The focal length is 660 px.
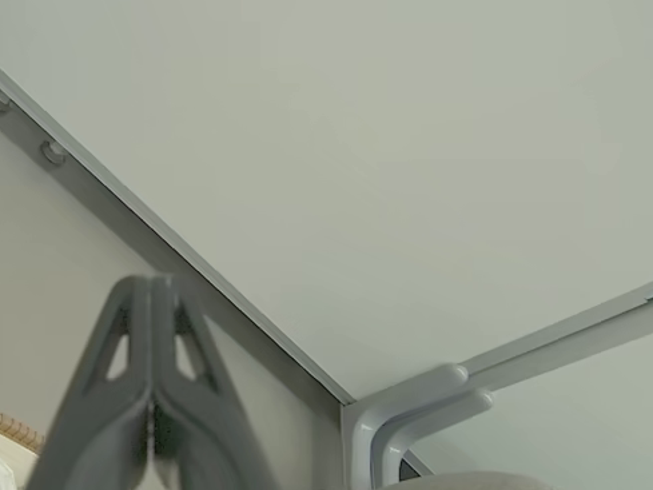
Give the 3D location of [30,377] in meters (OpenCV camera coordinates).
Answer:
(-0.291, 0.134, 0.605)

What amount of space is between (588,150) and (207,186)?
39.9 centimetres

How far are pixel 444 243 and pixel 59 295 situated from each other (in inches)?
17.91

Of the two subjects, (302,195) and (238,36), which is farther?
(302,195)

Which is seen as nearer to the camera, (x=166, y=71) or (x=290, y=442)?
(x=166, y=71)

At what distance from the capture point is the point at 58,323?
0.67 meters

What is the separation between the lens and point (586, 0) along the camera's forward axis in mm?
674

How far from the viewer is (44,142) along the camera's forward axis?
2.605 feet

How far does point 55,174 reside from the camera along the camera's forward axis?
30.99 inches

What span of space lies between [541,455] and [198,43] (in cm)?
80.0

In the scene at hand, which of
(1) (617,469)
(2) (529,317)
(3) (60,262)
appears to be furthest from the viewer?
(1) (617,469)

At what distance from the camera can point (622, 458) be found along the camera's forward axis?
108.0cm

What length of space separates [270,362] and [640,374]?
475mm

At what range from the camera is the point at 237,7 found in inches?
25.68

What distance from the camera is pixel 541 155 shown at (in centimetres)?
77.2

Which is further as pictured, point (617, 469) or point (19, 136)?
point (617, 469)

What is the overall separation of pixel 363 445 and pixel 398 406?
7.4 centimetres

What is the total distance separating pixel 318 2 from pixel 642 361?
63.3 cm

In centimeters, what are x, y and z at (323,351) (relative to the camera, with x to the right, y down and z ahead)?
(-0.4, 14.9, 94.5)

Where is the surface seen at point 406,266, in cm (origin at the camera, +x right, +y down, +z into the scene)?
(9.3, 2.6, 85.6)

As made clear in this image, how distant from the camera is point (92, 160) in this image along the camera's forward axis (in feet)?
2.45

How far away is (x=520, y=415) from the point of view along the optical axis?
1.03 meters

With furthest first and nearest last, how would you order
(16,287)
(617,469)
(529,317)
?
(617,469) > (529,317) > (16,287)
